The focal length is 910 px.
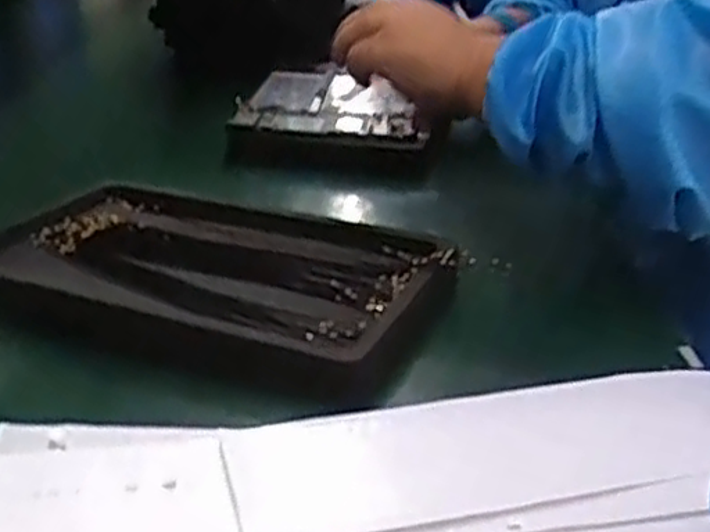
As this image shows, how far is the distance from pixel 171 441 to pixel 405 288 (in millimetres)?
158

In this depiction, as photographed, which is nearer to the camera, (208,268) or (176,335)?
(176,335)

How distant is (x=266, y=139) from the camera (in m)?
0.71

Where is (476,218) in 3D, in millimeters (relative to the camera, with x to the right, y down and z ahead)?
(86, -34, 639)

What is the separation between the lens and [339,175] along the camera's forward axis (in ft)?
2.27

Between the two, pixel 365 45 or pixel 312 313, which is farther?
pixel 365 45

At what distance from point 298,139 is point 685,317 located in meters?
0.32

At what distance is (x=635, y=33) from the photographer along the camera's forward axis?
48.5cm

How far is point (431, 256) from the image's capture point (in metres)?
0.50

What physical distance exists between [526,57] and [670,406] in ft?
0.69

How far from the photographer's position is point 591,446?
40.4 cm

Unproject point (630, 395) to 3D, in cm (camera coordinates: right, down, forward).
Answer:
(13.0, 6.1, 42.1)

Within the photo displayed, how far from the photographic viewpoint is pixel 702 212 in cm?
49.9

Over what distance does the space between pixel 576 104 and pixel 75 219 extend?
30.1 cm

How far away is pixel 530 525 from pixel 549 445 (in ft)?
0.23

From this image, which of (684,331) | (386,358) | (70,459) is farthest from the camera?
(684,331)

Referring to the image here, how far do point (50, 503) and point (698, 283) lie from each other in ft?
1.49

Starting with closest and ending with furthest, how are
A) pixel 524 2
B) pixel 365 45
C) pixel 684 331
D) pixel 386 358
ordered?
1. pixel 386 358
2. pixel 365 45
3. pixel 684 331
4. pixel 524 2

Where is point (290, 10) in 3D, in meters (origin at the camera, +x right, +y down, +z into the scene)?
(-0.065, -0.257, 0.919)

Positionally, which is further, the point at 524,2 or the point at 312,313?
the point at 524,2

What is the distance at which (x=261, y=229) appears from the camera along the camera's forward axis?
0.55m

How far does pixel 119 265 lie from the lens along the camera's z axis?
0.50 metres

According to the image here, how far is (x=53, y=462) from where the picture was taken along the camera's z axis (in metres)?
0.36
